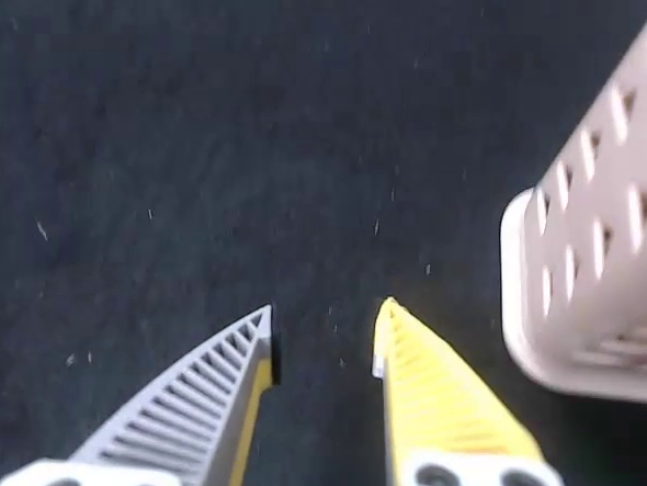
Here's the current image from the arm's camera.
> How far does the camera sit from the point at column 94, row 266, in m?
0.184 metres.
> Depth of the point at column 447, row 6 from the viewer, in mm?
240 millimetres.
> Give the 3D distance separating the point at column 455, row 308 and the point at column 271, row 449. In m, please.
0.078 metres.
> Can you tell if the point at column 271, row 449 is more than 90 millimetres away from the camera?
Yes.
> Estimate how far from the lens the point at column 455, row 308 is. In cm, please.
17.8 centimetres.
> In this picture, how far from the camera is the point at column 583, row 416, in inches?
6.5 inches.
